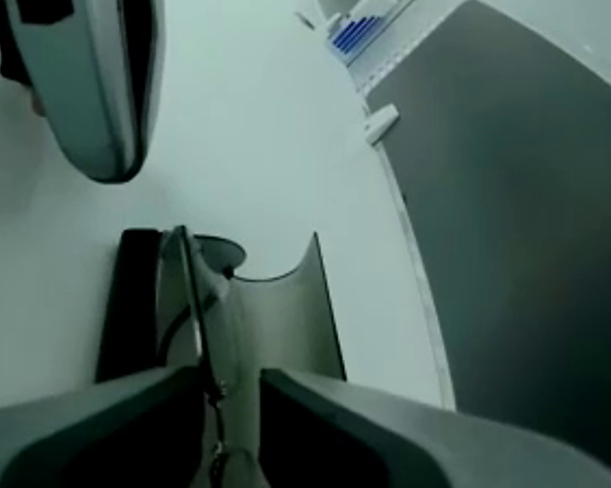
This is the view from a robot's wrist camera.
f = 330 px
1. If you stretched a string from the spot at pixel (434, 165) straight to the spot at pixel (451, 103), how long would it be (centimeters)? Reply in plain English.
About 9.1 cm, straight-line.
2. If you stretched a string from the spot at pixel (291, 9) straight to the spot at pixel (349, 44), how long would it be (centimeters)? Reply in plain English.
About 17.2 cm, straight-line.
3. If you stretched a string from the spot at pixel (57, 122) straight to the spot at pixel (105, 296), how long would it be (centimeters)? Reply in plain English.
About 7.6 cm, straight-line.
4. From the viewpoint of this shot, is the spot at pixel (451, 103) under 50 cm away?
yes
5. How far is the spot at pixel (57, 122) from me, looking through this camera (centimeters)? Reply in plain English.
8.2 cm or so.
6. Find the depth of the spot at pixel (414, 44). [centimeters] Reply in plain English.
The depth is 49.9 cm.
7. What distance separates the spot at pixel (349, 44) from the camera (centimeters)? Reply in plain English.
Estimated at 65.5 cm.
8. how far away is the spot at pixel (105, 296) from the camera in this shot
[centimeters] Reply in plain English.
Roughly 12.5 cm.
